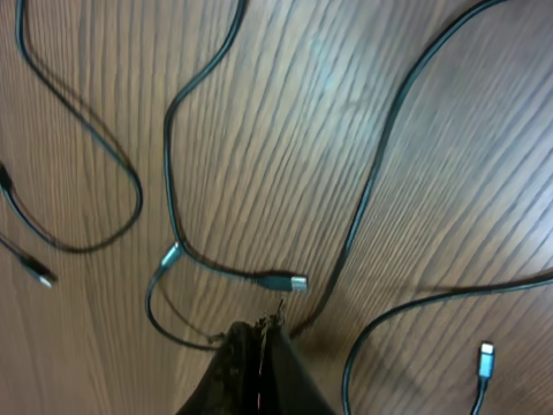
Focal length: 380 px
<question>Distance of the spot at (13, 34) from the lens? Answer in a sentence.</question>
<answer>I'd estimate 271 mm.</answer>
<question>Tell me how far it is between the spot at (489, 138) and the spot at (13, 34). Answer in a sentence.</question>
<answer>The distance is about 338 mm.</answer>
<question>What's the depth of the spot at (247, 278) in this frame? Tell me briefly.</question>
<answer>Close to 324 mm.</answer>
<question>How far into the scene is the spot at (7, 59), counting from the camera? Tell me briefly.</question>
<answer>283 mm or so.</answer>
<question>How far does the spot at (7, 59) sit from the spot at (548, 77)? Tell me briefly.</question>
<answer>Somewhere around 368 mm.</answer>
